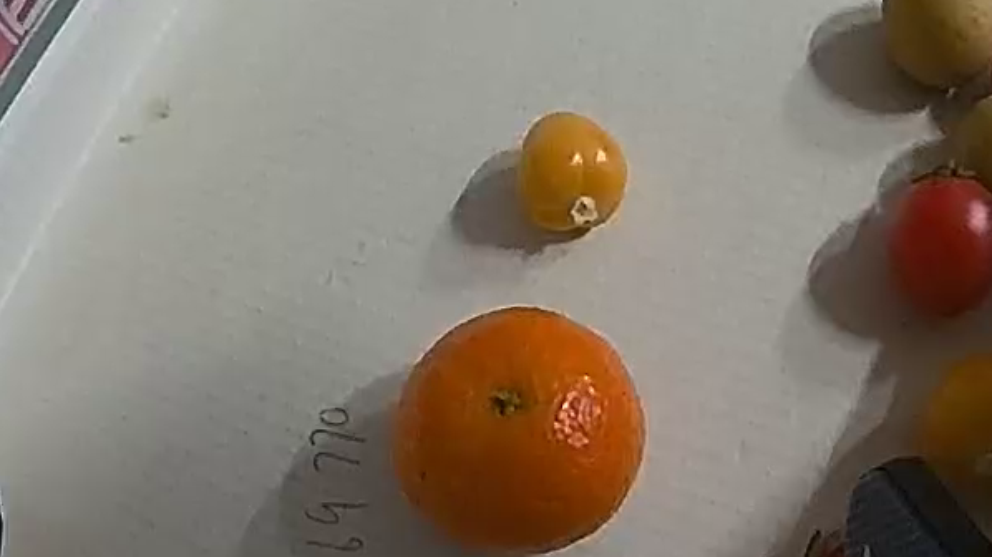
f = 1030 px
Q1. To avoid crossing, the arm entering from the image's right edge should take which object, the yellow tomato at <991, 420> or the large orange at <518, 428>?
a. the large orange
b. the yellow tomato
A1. b

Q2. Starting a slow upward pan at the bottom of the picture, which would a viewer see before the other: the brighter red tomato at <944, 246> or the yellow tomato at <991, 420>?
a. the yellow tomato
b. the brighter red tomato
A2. a

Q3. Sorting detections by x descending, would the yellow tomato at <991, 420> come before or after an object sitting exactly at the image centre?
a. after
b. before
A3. b

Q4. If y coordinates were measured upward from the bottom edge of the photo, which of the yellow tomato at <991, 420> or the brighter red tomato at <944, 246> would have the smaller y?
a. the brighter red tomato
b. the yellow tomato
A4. b

